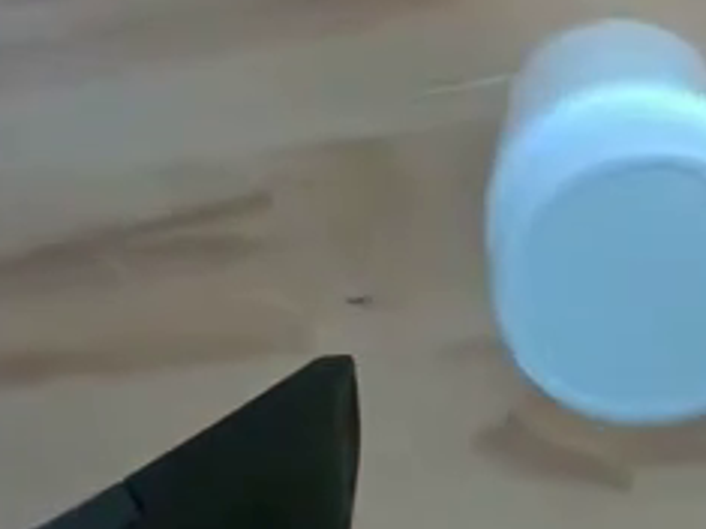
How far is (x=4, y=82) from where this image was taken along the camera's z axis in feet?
0.654

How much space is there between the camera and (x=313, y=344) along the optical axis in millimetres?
214

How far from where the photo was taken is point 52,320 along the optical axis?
221 mm

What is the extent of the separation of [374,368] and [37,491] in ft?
0.286

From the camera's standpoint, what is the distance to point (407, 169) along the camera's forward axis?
19.4cm

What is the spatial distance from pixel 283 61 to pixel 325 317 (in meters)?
0.055

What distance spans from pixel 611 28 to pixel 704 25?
1.9 centimetres

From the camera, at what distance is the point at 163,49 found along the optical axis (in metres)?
0.191

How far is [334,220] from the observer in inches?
7.91

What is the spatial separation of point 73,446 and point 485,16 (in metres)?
0.135

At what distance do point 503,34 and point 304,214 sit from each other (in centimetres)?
5.4

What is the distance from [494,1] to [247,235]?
69mm

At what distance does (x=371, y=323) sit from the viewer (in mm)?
209

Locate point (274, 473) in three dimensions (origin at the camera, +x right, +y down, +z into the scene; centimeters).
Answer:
(-0.6, 1.7, 8.1)

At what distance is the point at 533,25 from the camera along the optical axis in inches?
6.96

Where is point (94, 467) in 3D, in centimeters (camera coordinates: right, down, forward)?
(-5.8, 4.6, 23.7)

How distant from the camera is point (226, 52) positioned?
18.9 cm

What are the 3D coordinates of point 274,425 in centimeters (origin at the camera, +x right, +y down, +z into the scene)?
(-0.6, 1.4, 8.8)
